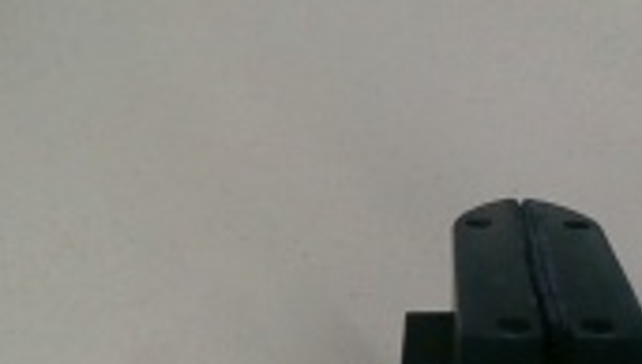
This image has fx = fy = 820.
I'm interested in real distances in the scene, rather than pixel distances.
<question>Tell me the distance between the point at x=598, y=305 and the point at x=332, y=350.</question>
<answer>approximately 6.6 cm</answer>
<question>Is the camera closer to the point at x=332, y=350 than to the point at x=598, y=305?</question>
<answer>nope</answer>
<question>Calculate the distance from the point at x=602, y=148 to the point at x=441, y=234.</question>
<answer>approximately 3.7 cm</answer>
